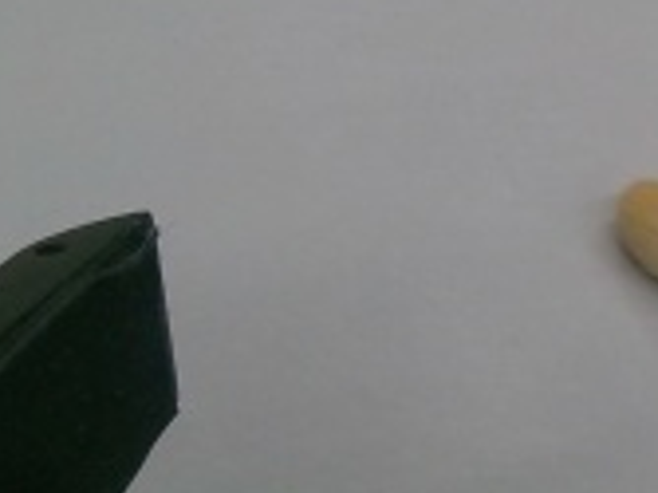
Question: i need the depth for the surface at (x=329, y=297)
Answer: about 0.203 metres

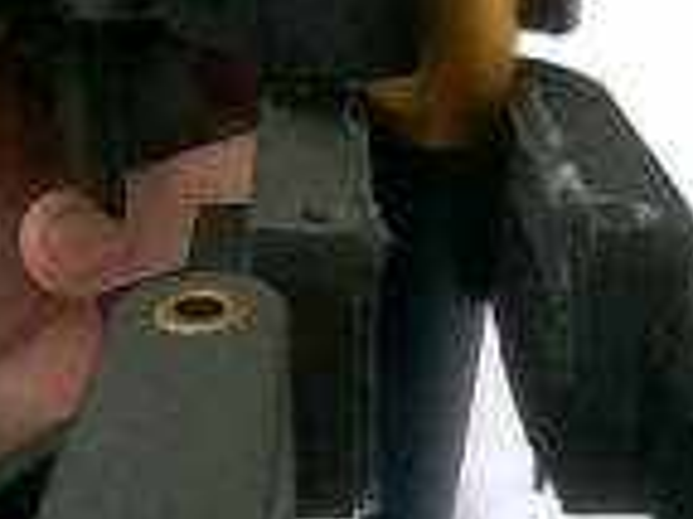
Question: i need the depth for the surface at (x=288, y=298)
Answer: about 0.076 metres

